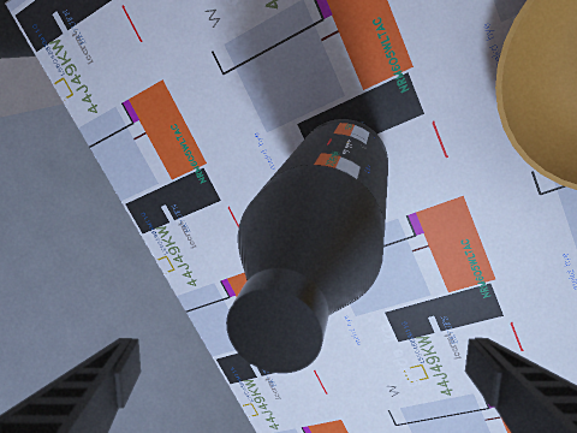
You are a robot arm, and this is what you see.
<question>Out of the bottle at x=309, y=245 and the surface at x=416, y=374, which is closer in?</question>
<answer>the bottle at x=309, y=245</answer>
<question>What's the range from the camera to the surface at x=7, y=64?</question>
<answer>49.1 inches</answer>
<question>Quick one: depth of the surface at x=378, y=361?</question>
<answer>14.6 inches</answer>
